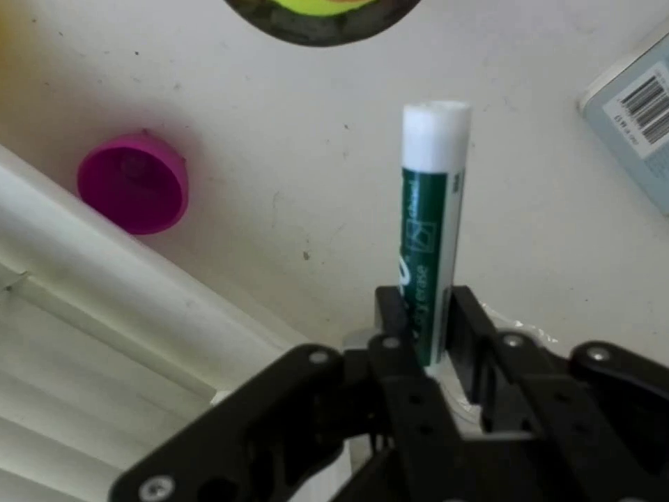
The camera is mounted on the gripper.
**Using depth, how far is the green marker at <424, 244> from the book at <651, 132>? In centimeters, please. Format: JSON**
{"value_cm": 24.4}

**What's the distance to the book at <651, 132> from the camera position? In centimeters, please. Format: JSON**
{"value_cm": 31.1}

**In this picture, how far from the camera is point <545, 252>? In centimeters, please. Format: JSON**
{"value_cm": 37.7}

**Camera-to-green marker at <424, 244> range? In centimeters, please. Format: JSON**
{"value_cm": 14.7}

